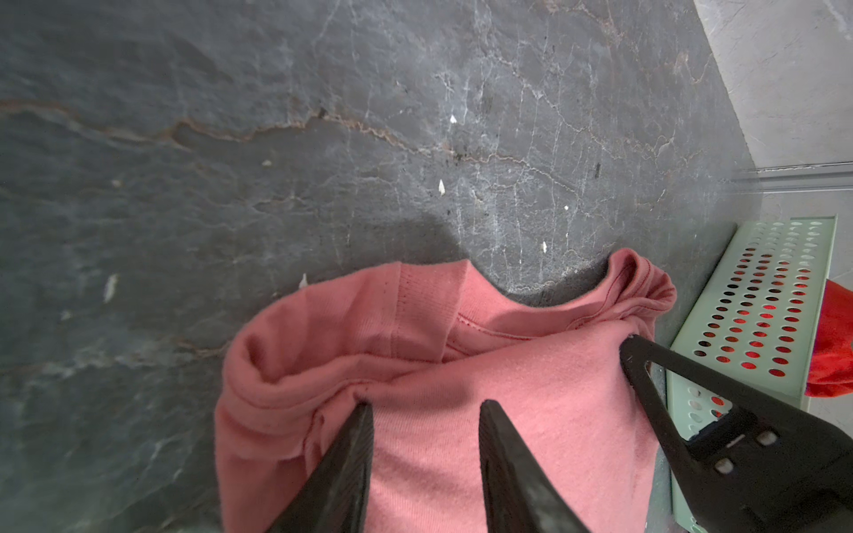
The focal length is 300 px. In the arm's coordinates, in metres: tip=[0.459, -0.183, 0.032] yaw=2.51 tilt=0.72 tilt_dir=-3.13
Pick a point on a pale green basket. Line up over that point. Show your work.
Pale green basket: pixel (747, 332)
Going straight down, the gripper lands at: (414, 417)
Gap right in the image ≈ 0.339 m
Gap up in the image ≈ -0.027 m (as if seen from straight overhead; perspective puts the point's pixel above the landing spot)
Image right, in the arm's axes = (cos(yaw), sin(yaw)) = (cos(2.51), sin(2.51)) = (-0.807, 0.590)
Image up, in the arm's axes = (-sin(yaw), cos(yaw)) = (-0.590, -0.807)
Move = gap right * image right + gap up * image up = 0.339 * (-0.807, 0.590) + (-0.027) * (-0.590, -0.807) = (-0.258, 0.222) m
Goal = tip + move = (0.459, -0.183) + (-0.258, 0.222) = (0.201, 0.039) m
Distance to move = sqrt((-0.258)^2 + 0.222^2) = 0.340 m
Lined up already (within 0.02 m)? 0.340 >= 0.02, so no
